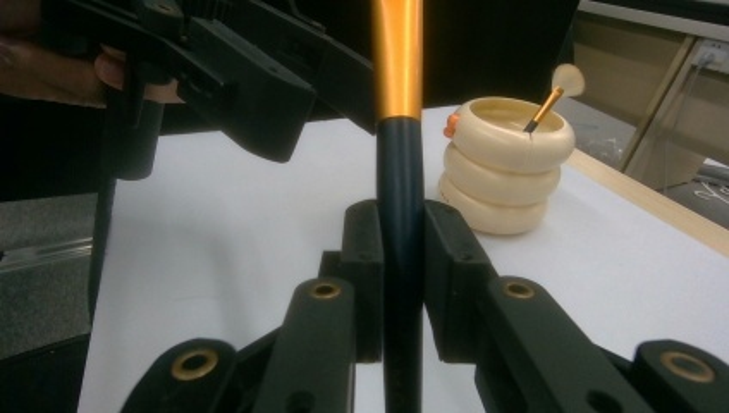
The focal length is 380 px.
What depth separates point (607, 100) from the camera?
154.7 cm

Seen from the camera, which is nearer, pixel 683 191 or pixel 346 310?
pixel 346 310

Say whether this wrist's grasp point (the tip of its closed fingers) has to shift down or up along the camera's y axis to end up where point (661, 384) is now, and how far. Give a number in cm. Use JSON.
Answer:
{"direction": "down", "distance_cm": 1.7}

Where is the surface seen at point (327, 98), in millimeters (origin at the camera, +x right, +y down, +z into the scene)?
(-16, -48, 166)

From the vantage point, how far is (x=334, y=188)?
38.1 centimetres

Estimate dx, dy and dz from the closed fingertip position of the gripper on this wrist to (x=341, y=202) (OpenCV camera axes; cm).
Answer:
(-3.1, -1.1, 25.1)

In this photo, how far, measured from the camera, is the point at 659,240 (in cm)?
34.8

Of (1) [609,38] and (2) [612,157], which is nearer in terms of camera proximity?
(1) [609,38]

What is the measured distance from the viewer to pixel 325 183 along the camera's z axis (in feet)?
1.272

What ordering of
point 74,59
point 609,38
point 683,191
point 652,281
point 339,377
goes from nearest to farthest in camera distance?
point 339,377 < point 74,59 < point 652,281 < point 609,38 < point 683,191

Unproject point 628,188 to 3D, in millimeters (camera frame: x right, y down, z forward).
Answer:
(333, -23, 468)

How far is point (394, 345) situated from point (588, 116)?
2.481 m

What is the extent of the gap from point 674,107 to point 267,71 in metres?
1.705

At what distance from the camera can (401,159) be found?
8.8 cm

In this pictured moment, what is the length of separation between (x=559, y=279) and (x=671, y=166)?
1754 mm

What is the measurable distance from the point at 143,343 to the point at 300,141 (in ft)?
0.952

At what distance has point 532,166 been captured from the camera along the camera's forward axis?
28.9cm

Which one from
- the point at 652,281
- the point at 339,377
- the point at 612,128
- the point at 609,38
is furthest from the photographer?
the point at 612,128

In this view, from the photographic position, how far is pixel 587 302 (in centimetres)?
27.9

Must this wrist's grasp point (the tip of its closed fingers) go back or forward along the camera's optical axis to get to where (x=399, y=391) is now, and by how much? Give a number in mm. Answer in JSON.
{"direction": "back", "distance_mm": 19}

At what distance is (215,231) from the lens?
0.317 m

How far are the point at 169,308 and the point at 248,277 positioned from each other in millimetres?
55

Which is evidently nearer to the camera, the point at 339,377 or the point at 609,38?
the point at 339,377

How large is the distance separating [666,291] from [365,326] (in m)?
0.328

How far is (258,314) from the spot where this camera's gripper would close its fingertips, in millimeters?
173

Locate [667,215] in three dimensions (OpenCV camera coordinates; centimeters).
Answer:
(34.2, 1.0, 41.8)

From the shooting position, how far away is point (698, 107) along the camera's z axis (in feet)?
4.159
